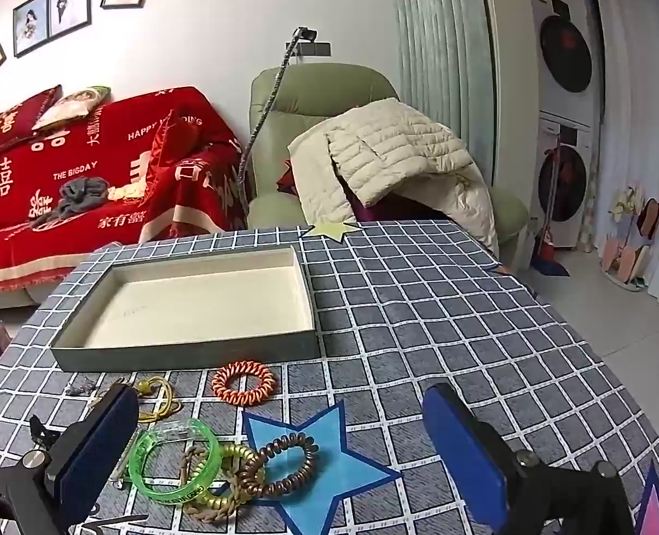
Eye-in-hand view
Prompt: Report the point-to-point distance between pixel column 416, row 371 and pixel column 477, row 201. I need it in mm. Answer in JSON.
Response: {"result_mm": 777}

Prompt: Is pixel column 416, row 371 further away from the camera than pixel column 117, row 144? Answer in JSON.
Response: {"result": false}

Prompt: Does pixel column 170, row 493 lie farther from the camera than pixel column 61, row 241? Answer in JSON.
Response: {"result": false}

